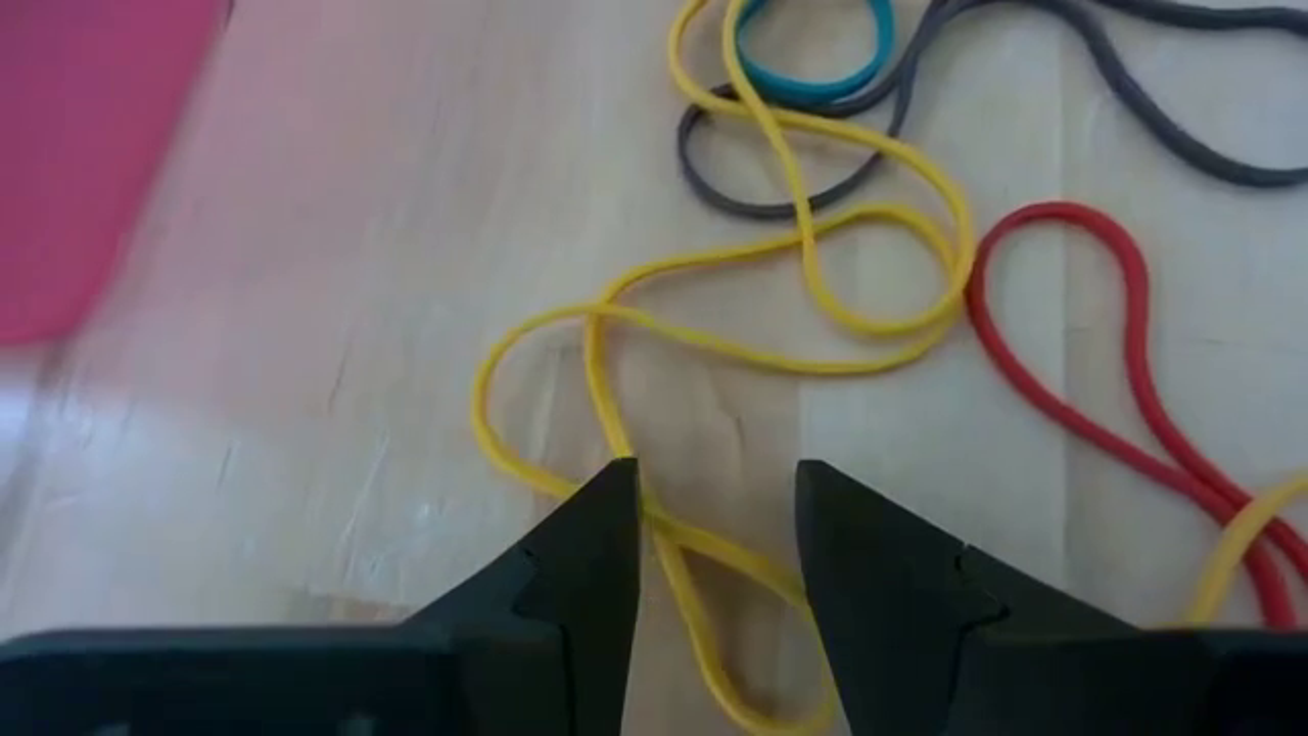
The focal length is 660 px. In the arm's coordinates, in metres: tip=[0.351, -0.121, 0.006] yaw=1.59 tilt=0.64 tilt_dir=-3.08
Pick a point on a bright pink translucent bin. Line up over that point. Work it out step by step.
Bright pink translucent bin: at (103, 58)
Where the gripper would land: (720, 490)
Offset right in the image ≈ -0.130 m
Offset up in the image ≈ 0.093 m
Image right, in the arm's axes = (cos(yaw), sin(yaw)) = (cos(1.59), sin(1.59)) = (-0.019, 1.000)
Image up, in the arm's axes = (-sin(yaw), cos(yaw)) = (-1.000, -0.019)
Move = offset right × image right + offset up × image up = -0.130 × (-0.019, 1.000) + 0.093 × (-1.000, -0.019) = (-0.091, -0.132) m
Goal = tip + move = (0.351, -0.121) + (-0.091, -0.132) = (0.260, -0.253) m
Distance to move = √((-0.091)² + (-0.132)²) = 0.160 m
Lined up before the move (within 0.02 m)? 0.160 ≥ 0.02, so no
